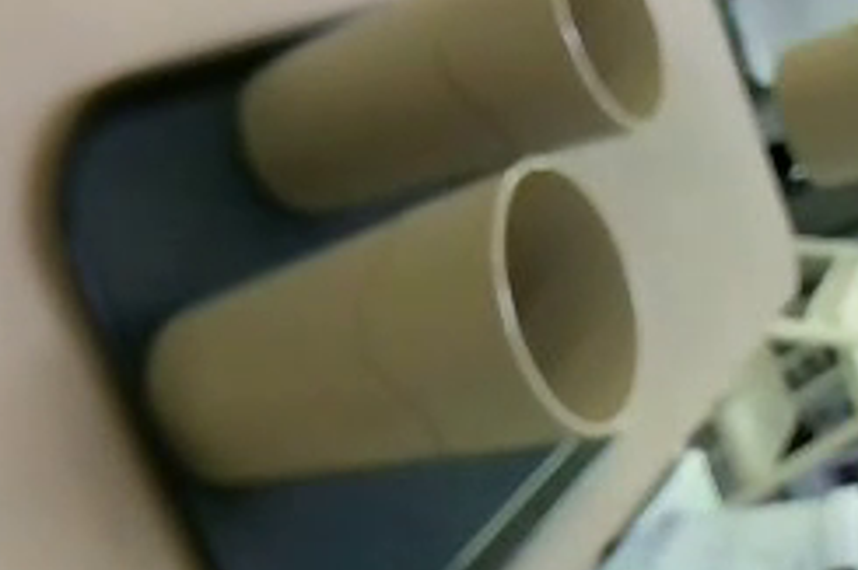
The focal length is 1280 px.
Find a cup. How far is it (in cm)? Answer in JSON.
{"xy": [520, 57], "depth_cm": 42.6}
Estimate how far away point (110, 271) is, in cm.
42.4
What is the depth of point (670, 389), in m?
0.814
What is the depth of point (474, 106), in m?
0.445
